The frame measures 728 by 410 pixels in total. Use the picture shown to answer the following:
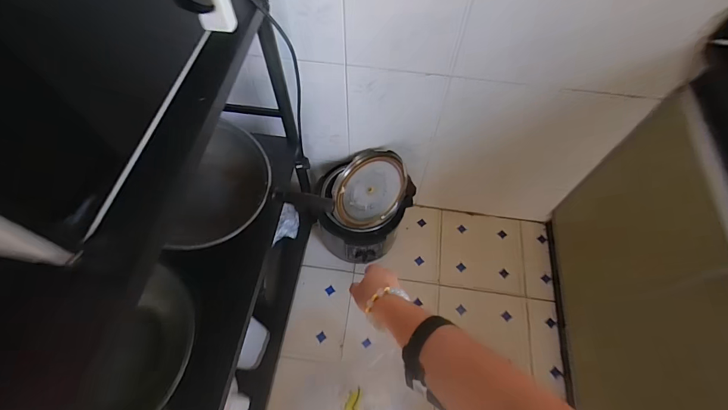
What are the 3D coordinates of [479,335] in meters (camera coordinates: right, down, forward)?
(0.380, 0.431, 1.187)

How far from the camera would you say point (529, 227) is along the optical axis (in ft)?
4.449

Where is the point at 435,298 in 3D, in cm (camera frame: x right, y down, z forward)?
(24.7, 32.3, 123.7)

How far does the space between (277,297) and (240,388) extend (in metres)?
0.261

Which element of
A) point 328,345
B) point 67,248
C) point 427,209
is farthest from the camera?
point 427,209

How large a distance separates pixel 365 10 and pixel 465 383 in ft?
2.327

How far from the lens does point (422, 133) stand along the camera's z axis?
3.467 ft

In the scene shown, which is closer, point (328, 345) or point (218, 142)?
point (218, 142)

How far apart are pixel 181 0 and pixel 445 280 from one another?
1110mm

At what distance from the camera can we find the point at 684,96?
754 millimetres

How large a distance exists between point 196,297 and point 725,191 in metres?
0.969

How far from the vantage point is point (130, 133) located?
1.262 ft

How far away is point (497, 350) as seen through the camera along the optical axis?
3.849 ft

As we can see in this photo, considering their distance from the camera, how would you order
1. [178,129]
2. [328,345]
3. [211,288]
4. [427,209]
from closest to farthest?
[178,129] → [211,288] → [328,345] → [427,209]

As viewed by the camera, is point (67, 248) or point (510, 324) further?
point (510, 324)

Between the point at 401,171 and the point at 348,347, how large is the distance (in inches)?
22.80

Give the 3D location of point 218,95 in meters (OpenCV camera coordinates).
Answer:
(-0.202, -0.152, 0.500)

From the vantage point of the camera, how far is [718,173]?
661mm

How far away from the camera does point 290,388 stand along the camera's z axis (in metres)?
1.046

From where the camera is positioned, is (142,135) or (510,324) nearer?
(142,135)

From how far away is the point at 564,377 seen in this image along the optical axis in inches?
44.29

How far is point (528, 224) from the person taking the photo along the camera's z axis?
135.7 cm

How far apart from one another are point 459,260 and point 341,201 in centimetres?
51.4
